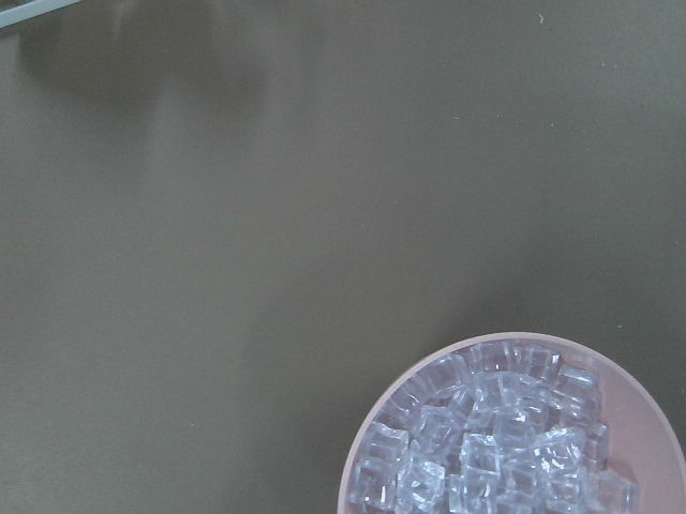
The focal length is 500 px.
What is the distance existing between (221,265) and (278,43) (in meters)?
0.178

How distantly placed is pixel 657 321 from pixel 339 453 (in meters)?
0.264

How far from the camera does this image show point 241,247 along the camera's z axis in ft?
1.239

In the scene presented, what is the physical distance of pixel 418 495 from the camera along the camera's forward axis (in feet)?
0.999

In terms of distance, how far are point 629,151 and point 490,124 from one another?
0.112m

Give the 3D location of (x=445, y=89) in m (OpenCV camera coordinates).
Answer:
(0.079, -0.133, 0.389)

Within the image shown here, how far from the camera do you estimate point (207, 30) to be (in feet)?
1.268

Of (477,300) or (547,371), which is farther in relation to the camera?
(477,300)

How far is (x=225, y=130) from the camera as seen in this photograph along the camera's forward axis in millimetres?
382

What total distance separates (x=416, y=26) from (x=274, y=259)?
214 mm

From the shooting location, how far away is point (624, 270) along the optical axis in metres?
0.385

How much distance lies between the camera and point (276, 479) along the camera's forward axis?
36.9 cm

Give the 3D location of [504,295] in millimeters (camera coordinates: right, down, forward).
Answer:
(123, 27, 381)

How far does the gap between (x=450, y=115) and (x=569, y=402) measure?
223mm

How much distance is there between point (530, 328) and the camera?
381mm

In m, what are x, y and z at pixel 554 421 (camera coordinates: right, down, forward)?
(0.134, 0.102, 0.316)

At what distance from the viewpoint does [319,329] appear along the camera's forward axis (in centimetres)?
37.6

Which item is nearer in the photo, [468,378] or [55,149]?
[468,378]

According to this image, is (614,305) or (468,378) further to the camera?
(614,305)

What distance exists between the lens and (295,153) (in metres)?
0.383

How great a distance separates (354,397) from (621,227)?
0.802 feet
